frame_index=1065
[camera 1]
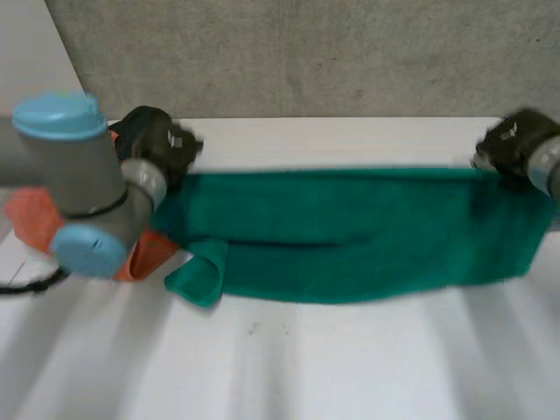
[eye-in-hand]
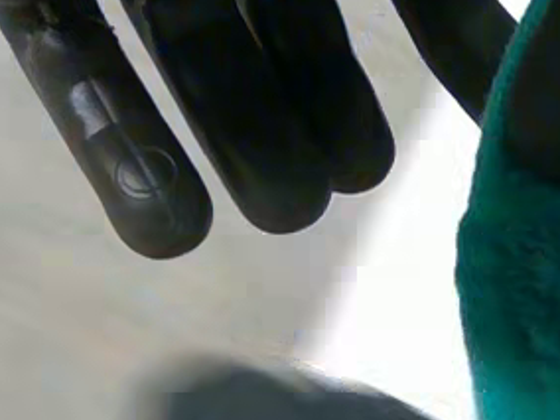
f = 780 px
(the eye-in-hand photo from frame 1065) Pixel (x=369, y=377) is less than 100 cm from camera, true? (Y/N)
Y.
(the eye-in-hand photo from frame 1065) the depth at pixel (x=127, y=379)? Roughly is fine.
57 cm.
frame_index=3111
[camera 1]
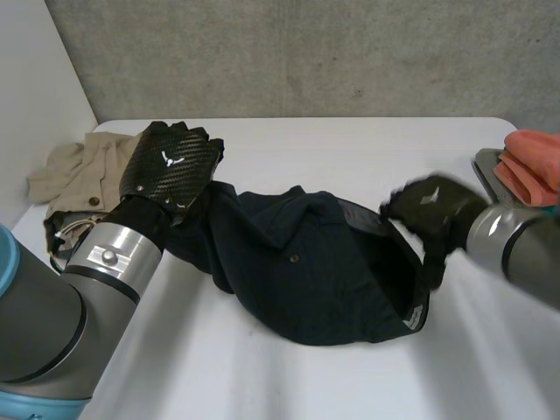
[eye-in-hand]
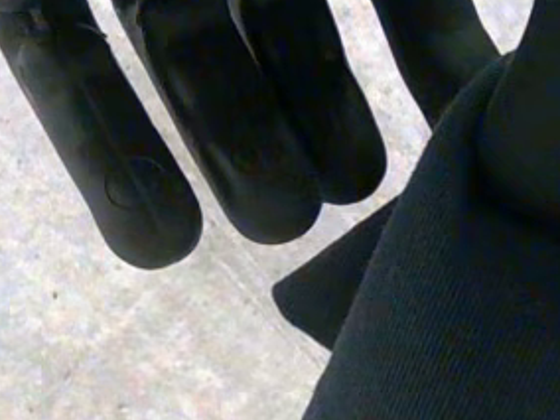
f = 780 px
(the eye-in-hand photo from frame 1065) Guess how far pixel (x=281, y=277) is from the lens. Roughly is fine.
60 cm or so.
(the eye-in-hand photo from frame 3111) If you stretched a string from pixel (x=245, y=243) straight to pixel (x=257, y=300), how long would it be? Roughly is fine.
Estimated: 5 cm.
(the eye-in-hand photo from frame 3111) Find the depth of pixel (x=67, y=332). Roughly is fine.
Maybe 67 cm.
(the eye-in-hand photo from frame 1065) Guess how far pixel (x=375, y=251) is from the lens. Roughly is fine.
59 cm or so.
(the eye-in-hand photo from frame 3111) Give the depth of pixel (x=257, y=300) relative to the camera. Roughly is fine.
That's 71 cm.
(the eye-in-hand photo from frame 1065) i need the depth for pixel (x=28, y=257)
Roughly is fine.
The camera is 55 cm from pixel (x=28, y=257).
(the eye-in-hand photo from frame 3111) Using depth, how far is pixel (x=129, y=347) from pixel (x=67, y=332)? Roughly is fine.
5 cm
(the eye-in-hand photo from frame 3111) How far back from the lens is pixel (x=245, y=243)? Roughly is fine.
Roughly 72 cm.
